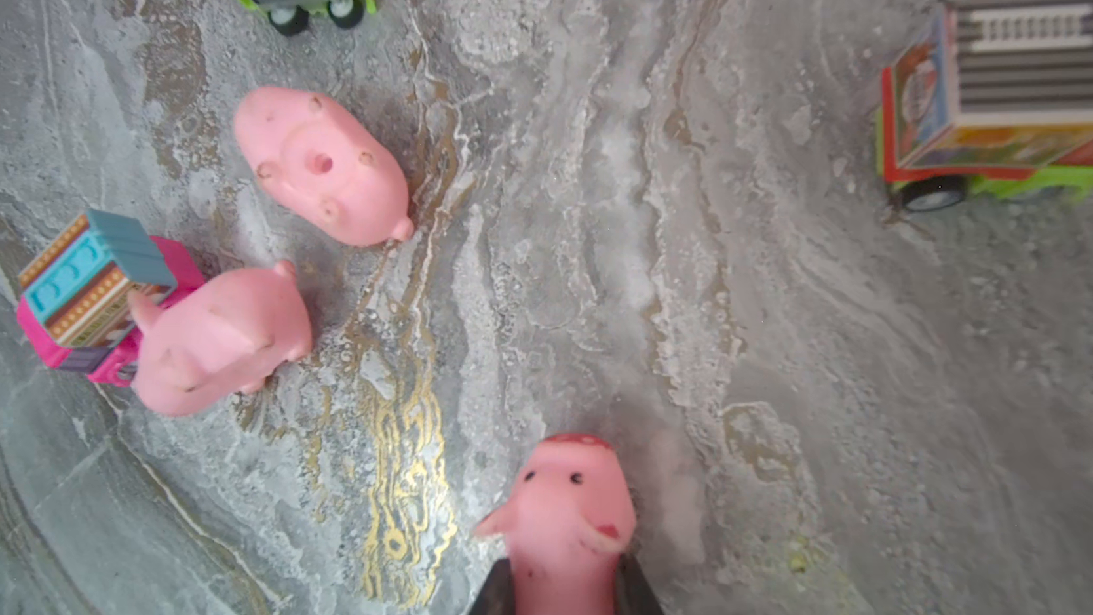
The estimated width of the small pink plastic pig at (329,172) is 1 in.
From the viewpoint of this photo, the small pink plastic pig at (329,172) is 5 in away.
